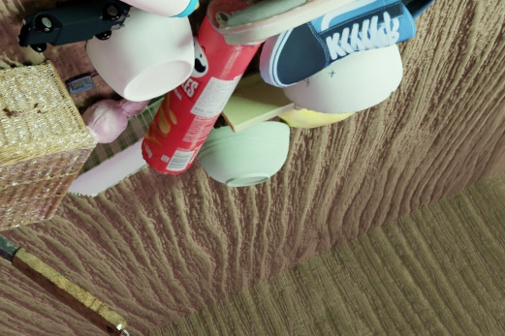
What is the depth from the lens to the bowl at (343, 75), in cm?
109.4
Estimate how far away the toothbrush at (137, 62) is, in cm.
101.8
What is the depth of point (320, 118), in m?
1.31
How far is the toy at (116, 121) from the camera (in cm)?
108.5
